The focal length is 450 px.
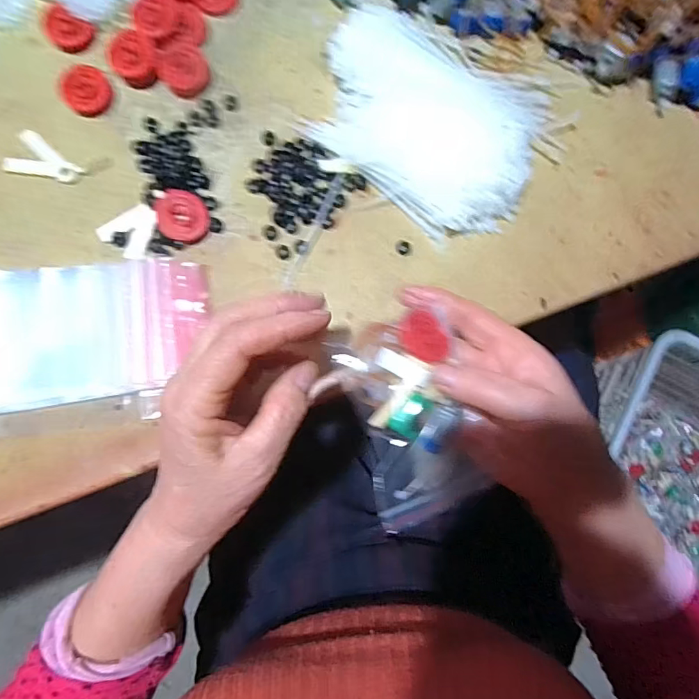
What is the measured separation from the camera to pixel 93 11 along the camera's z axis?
373mm

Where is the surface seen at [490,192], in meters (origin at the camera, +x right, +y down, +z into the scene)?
(0.100, -0.105, 0.322)

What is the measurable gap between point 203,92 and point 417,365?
25.8cm

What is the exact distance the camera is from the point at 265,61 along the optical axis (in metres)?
0.371

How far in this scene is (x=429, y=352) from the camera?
0.851 feet

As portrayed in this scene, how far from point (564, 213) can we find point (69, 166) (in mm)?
348

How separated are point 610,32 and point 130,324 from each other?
1.243 feet

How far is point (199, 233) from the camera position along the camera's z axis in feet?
1.129

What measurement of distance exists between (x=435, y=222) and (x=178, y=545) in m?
0.264

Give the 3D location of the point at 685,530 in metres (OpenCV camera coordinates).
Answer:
(0.715, 0.384, 0.833)

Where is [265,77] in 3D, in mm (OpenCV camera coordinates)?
(-55, -190, 370)

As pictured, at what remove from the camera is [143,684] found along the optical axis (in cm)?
26.9

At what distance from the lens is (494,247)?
33.3cm

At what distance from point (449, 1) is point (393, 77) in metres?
0.082

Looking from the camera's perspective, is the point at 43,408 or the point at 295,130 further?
the point at 295,130

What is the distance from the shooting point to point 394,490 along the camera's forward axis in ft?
0.806

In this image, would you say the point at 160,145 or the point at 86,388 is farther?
the point at 160,145

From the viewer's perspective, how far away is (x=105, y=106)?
0.366 metres

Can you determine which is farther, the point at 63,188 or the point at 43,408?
the point at 63,188

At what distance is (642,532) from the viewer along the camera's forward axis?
234mm

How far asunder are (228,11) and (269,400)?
0.299m
